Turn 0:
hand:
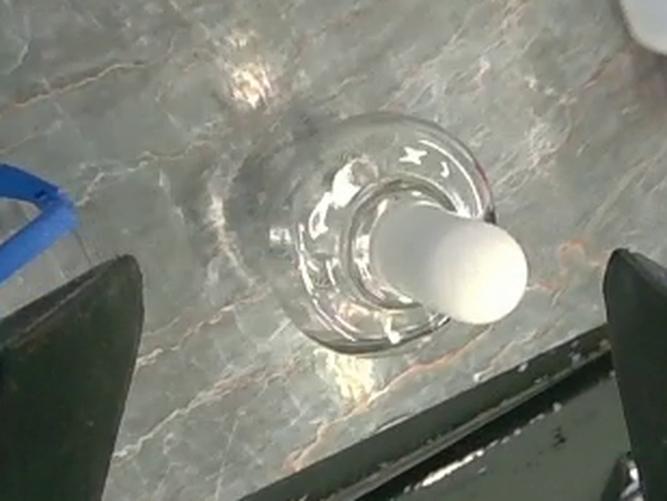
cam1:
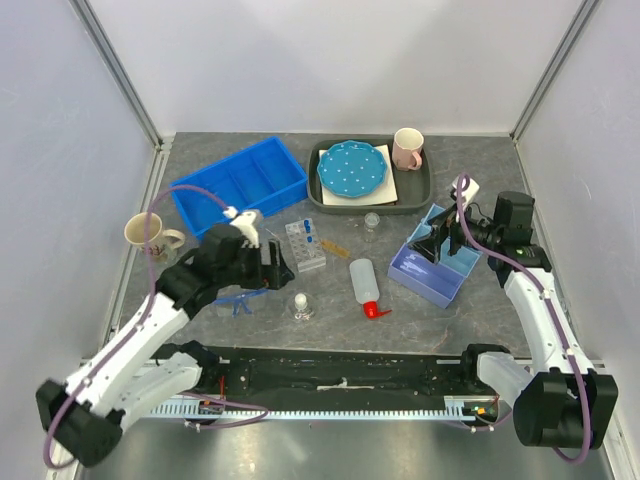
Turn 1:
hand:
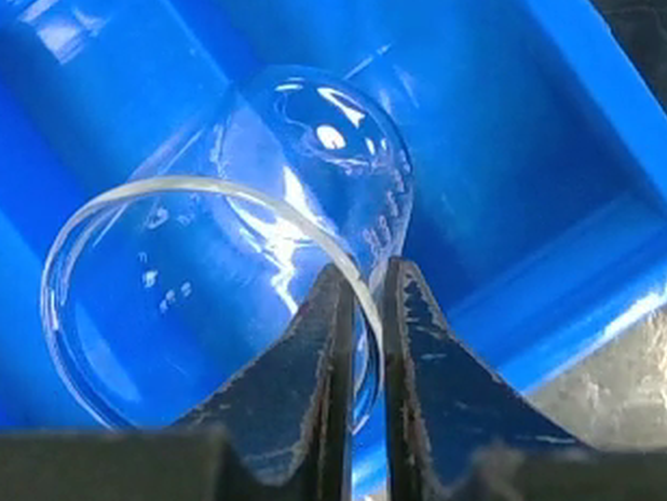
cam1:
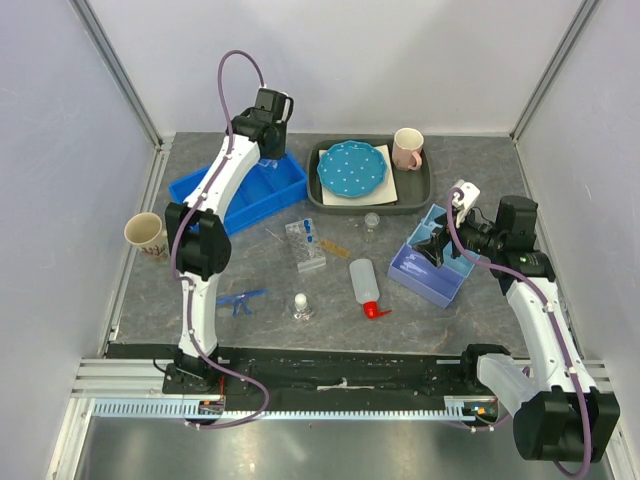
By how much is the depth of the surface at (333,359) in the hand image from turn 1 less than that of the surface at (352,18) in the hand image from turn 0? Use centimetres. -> 19.5 centimetres
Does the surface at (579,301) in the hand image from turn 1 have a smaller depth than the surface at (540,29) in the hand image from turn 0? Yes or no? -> Yes
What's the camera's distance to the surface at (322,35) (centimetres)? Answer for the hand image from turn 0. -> 29.2 centimetres
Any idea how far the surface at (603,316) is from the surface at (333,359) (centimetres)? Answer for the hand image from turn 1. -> 13.9 centimetres
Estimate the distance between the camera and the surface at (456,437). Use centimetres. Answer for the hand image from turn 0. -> 35.3 centimetres
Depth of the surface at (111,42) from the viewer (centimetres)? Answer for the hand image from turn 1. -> 30.2 centimetres
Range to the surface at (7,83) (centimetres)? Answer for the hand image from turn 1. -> 31.1 centimetres
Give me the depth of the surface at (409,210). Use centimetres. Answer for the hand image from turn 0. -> 24.2 centimetres
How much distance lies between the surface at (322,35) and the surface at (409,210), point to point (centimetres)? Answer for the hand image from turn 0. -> 8.5 centimetres
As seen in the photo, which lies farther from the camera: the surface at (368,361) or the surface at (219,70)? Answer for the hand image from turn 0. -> The surface at (368,361)
